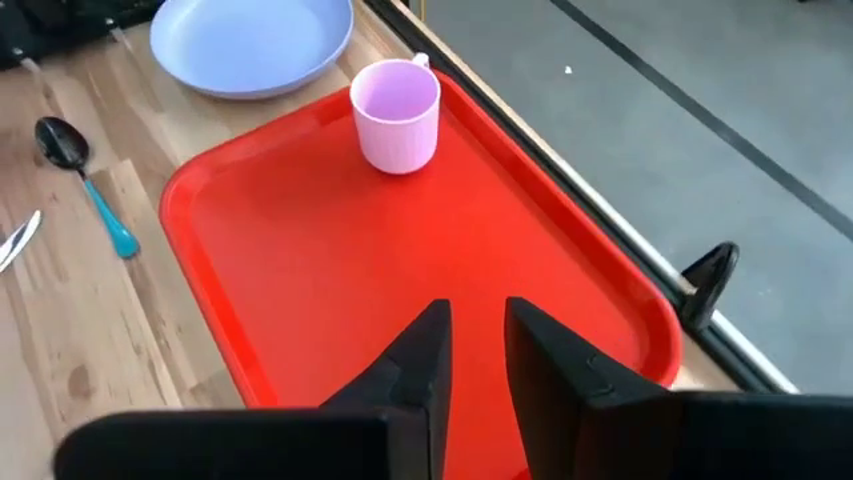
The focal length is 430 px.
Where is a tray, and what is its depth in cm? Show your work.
Position in the image: (321, 244)
Endpoints: (239, 388), (562, 191)
Apparent span = √((562 − 239)² + (388 − 191)²) = 378 px
Physical span ≈ 35.6 cm
Distance from the camera = focal length × physical span ÷ apparent span = 430 × 35.6 ÷ 378 = 40.5 cm
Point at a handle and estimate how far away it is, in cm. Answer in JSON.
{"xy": [125, 244], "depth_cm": 42.4}
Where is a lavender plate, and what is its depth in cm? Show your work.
Position in the image: (244, 48)
Endpoints: (152, 49), (343, 49)
Apparent span = 343 − 152 = 191 px
Physical span ≈ 22.8 cm
Distance from the camera = focal length × physical span ÷ apparent span = 430 × 22.8 ÷ 191 = 51.3 cm
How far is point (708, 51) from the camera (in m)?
1.966
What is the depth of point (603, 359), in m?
0.070
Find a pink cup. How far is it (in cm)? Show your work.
Position in the image: (395, 91)
Endpoints: (388, 60), (410, 170)
Apparent span = √((410 − 388)² + (170 − 60)²) = 112 px
Physical span ≈ 11.1 cm
Distance from the camera = focal length × physical span ÷ apparent span = 430 × 11.1 ÷ 112 = 42.6 cm
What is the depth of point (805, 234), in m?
1.505
